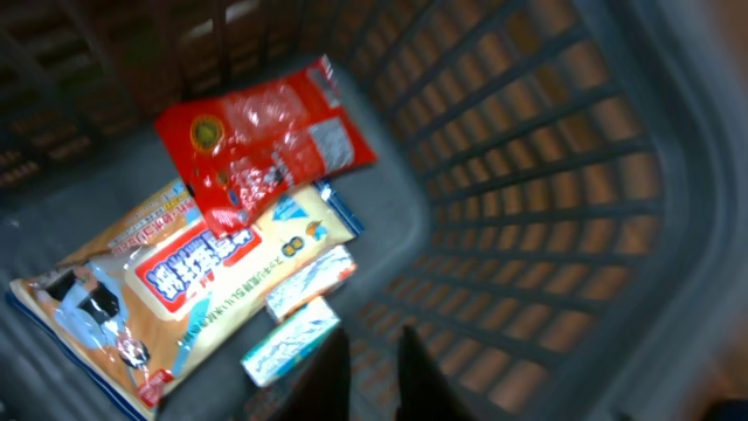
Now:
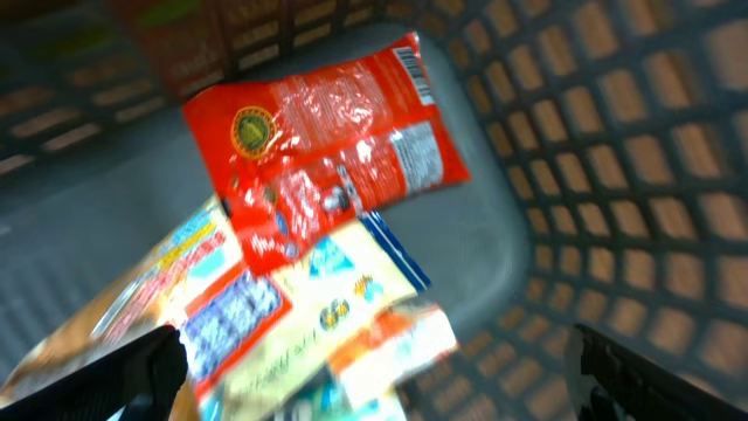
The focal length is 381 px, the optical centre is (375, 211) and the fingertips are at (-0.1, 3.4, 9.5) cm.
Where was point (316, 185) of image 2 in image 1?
[257, 167]
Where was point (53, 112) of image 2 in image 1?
[58, 127]
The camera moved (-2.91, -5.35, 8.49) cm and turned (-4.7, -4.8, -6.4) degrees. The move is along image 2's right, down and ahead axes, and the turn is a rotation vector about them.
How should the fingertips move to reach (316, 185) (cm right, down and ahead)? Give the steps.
Match in image 1: (257, 167)
Lens distortion: small
Corrected for the turn = (257, 167) rotated by (4.7, 4.8, 6.4) degrees = (297, 125)
Disparity in y = 125 - 185 = -60 px
Pixels from centre = 125 - 211 = -86 px
Depth = (focal length * move down - pixels from centre * move ahead) / disparity = (381 * (-5.35) - (-86) * 8.49) / (-60) = (-2038.35 - (-730.14)) / (-60) = -1308.21 / (-60) = 21.8 cm
Right of the camera = (x - centre x) * depth / focal length = (316 - 375) * 21.8 / 381 = -3.4 cm
Down from the camera = (y - centre y) * depth / focal length = (185 - 211) * 21.8 / 381 = -1.5 cm
From the fingertips = (right, down, depth) - fingertips = (-3.4, -1.5, 21.8) - (-0.1, 3.4, 9.5) = (-3.3, -4.9, 12.3) cm
Is that point where the fingertips would close? no
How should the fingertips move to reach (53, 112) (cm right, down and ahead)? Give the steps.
Match in image 1: (58, 127)
Lens distortion: small
Corrected for the turn = (58, 127) rotated by (4.7, 4.8, 6.4) degrees = (114, 68)
Disparity in x = 114 - 53 = 61 px
Pixels from centre = 114 - 375 = -261 px
Depth = (focal length * move right - pixels from centre * move ahead) / disparity = (381 * (-2.91) - (-261) * 8.49) / 61 = (-1108.71 - (-2215.89)) / 61 = 1107.18 / 61 = 18.2 cm
Right of the camera ≈ -15.6 cm
Down from the camera ≈ -4.8 cm
From the fingertips = (right, down, depth) - fingertips = (-15.6, -4.8, 18.2) - (-0.1, 3.4, 9.5) = (-15.5, -8.2, 8.7) cm
Is that point where the fingertips would close? no
